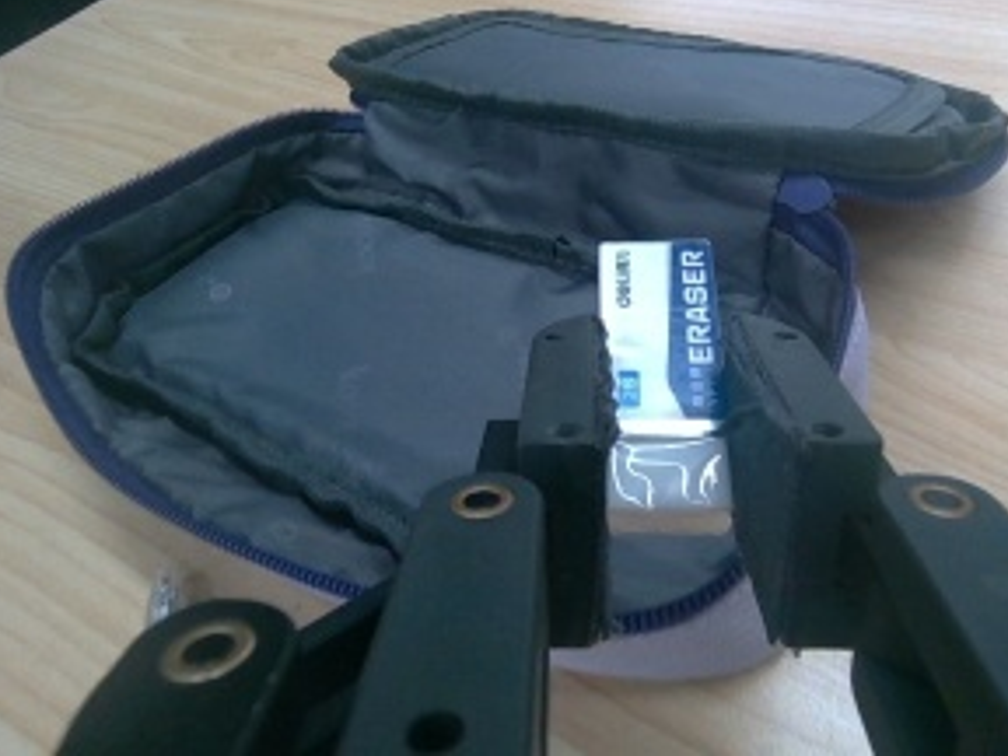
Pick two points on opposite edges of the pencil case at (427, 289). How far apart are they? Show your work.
Physical size ≈ 25.2 cm
Edge pixels: (64, 433), (946, 84)
Size in the image = sqrt((946 - 64)^2 + (433 - 84)^2) = 949 px
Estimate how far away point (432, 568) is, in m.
0.061
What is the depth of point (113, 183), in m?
0.308
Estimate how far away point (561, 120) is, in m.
0.222
